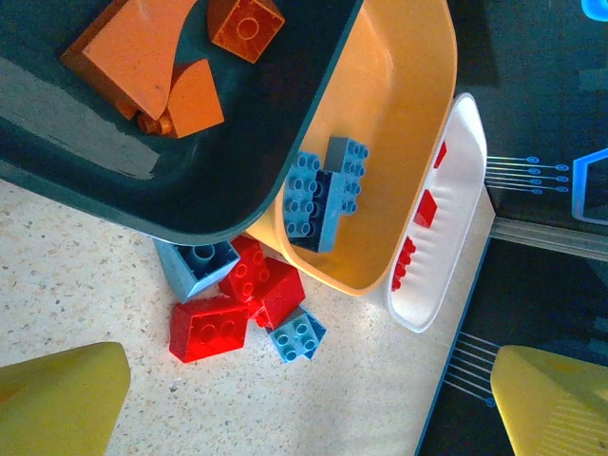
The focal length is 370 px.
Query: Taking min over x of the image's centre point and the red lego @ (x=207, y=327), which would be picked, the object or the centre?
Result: the object
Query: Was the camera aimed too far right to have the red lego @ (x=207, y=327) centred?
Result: yes
